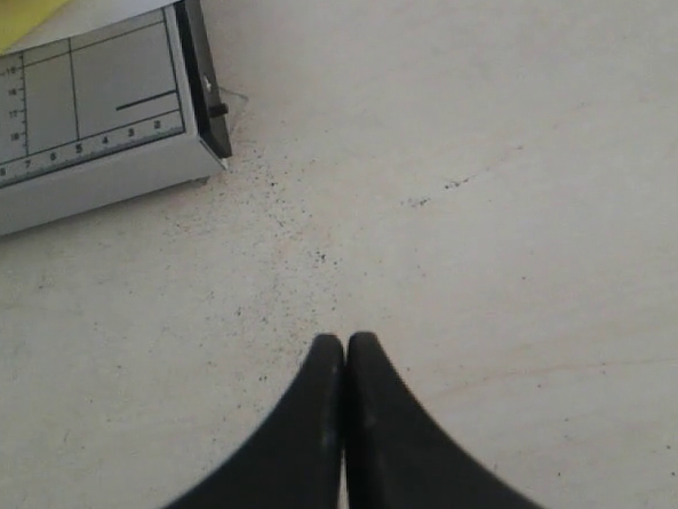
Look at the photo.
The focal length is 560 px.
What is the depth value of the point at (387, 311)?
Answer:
21 cm.
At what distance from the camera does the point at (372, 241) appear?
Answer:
22 cm.
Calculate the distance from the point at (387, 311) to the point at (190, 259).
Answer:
8 cm.
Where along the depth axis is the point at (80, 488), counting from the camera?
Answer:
21 cm.
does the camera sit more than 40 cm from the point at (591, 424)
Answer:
No.
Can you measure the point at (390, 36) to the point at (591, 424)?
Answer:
17 cm.
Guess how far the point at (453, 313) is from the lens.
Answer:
20 cm.
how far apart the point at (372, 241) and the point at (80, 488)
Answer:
14 cm.
